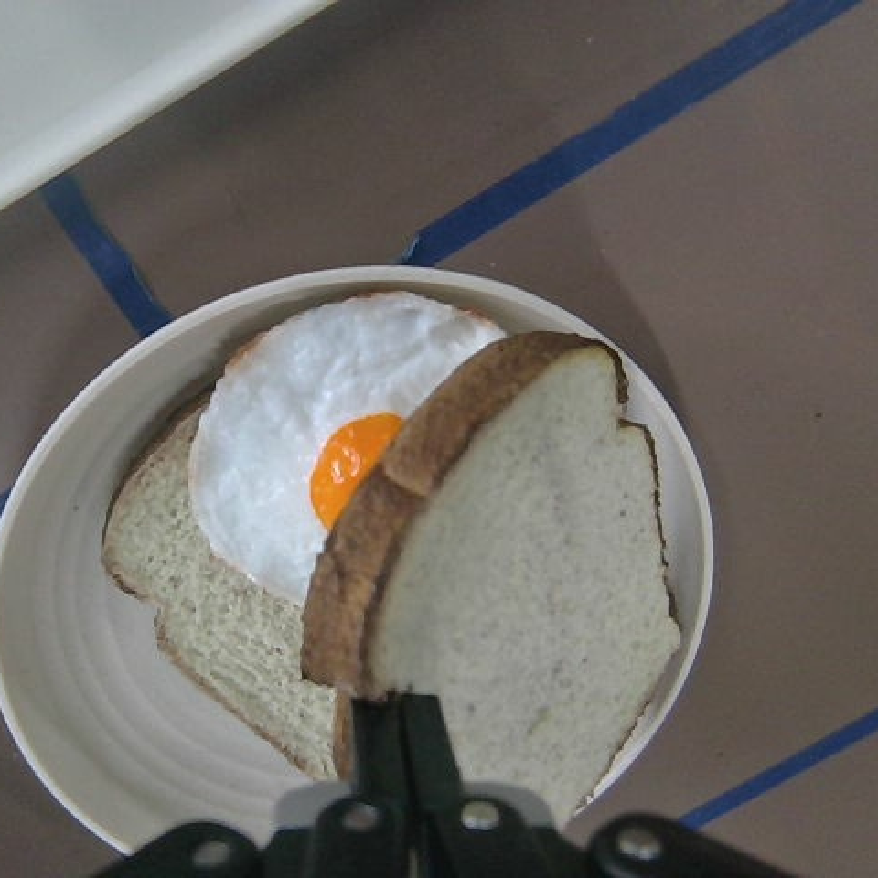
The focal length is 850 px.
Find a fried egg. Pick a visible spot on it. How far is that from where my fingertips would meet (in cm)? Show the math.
Where the fingertips would meet: pixel (393, 745), depth: about 16.0 cm
Fried egg: pixel (328, 439), depth: about 20.8 cm
Forward = object depth - fingertip depth = 20.8 - 16.0 = 4.8 cm
Right of the fingertips: about -1.2 cm
Down from the fingertips: about -5.7 cm
Total distance = sqrt(forward^2 + right^2 + down^2) = sqrt(4.8^2 + (-1.2)^2 + (-5.7)^2) = 7.5 cm
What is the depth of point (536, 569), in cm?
16.9
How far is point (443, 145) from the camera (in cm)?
21.3
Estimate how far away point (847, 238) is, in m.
0.235
